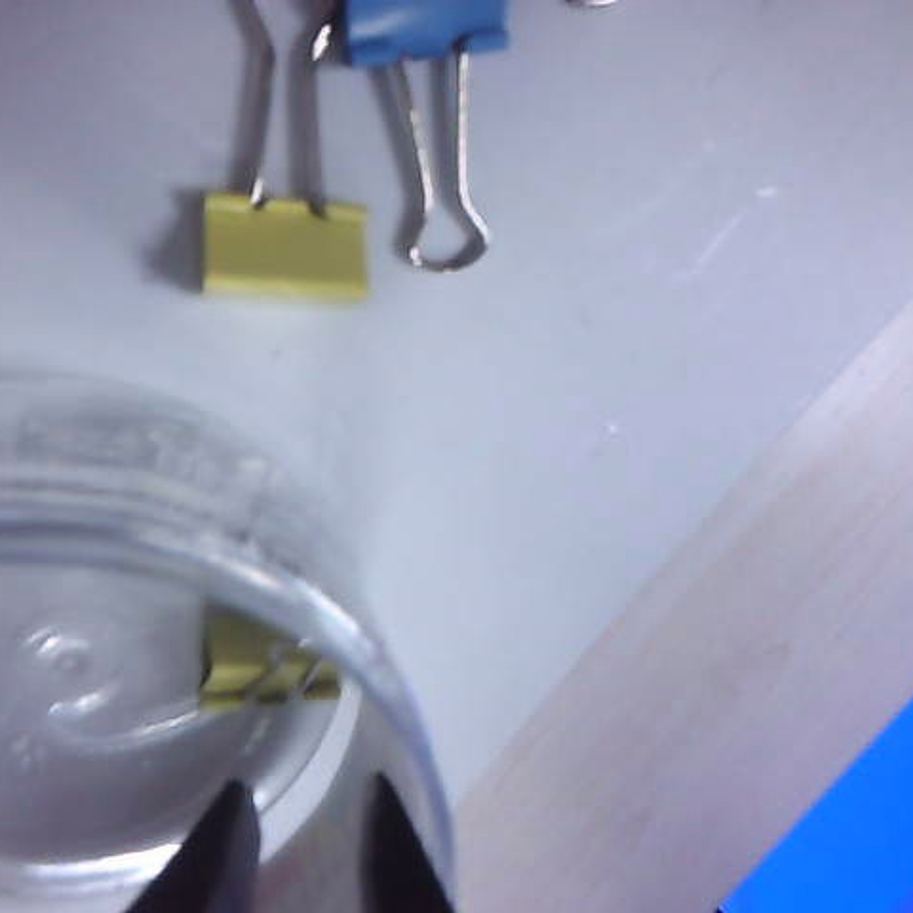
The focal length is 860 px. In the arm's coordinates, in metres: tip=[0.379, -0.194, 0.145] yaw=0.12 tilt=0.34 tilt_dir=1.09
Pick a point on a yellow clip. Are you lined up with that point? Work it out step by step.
Yellow clip: pixel (274, 248)
Going straight down, the gripper lands at: (283, 612)
Gap right in the image ≈ -0.001 m
Gap up in the image ≈ 0.060 m
Image right, in the arm's axes = (cos(yaw), sin(yaw)) = (cos(0.12), sin(0.12)) = (0.993, 0.120)
Image up, in the arm's axes = (-sin(yaw), cos(yaw)) = (-0.120, 0.993)
Move = gap right × image right + gap up × image up = -0.001 × (0.993, 0.120) + 0.060 × (-0.120, 0.993) = (-0.008, 0.059) m
Goal = tip + move = (0.379, -0.194) + (-0.008, 0.059) = (0.371, -0.135) m
Length of the move = √((-0.008)² + 0.059²) = 0.060 m
Lined up (within 0.02 m)? 0.060 ≥ 0.02, so no
